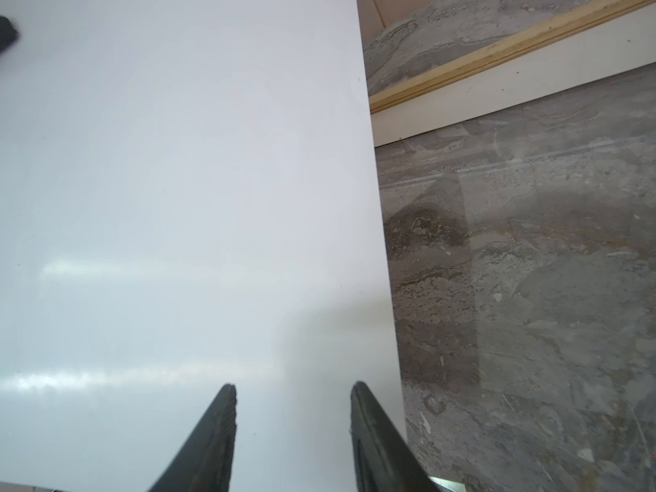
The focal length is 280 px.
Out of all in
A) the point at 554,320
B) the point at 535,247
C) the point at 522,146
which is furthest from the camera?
the point at 522,146

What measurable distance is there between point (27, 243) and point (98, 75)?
0.359ft

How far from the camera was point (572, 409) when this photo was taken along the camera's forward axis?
0.579 ft

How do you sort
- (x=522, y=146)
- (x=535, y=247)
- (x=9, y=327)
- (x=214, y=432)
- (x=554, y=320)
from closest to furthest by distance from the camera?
(x=214, y=432) → (x=9, y=327) → (x=554, y=320) → (x=535, y=247) → (x=522, y=146)

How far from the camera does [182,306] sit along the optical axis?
0.14 m

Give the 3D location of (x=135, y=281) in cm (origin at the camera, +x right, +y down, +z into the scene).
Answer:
(-11.0, 1.9, 14.3)

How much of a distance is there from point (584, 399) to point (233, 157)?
0.23 meters

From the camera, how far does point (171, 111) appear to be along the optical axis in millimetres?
154

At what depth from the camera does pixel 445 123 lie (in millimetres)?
294

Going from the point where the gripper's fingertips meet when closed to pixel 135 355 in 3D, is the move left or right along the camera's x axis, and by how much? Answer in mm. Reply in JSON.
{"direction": "left", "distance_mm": 93}

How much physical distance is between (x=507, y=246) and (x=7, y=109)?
369 millimetres

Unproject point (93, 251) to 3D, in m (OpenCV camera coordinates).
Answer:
(-0.138, 0.003, 0.144)

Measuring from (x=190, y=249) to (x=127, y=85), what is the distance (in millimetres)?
109

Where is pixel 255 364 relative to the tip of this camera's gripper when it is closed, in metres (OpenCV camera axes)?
(-0.026, 0.010, 0.050)

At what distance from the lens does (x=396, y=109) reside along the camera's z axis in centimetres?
34.3

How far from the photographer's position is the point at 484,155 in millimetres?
260

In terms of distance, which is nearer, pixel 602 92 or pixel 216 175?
pixel 216 175

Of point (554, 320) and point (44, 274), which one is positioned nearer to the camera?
point (44, 274)

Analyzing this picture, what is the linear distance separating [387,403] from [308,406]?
0.131 feet

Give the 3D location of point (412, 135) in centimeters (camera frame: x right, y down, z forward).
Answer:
(8.9, -11.4, 31.3)

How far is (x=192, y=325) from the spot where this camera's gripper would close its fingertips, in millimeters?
78

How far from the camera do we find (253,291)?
0.475 feet

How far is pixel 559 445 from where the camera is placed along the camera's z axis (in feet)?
0.57

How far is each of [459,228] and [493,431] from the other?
13.6cm

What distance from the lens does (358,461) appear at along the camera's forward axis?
0.09 metres

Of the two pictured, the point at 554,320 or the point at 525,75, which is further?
the point at 525,75

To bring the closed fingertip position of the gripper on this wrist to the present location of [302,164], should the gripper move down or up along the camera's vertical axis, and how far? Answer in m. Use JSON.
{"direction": "up", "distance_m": 0.091}
